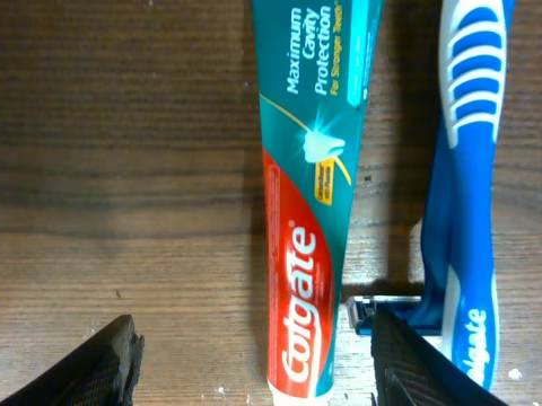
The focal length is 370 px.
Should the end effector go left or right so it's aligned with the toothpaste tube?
Right
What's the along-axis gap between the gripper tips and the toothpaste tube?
About 21mm
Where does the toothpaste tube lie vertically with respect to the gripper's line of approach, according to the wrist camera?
Up: 72mm
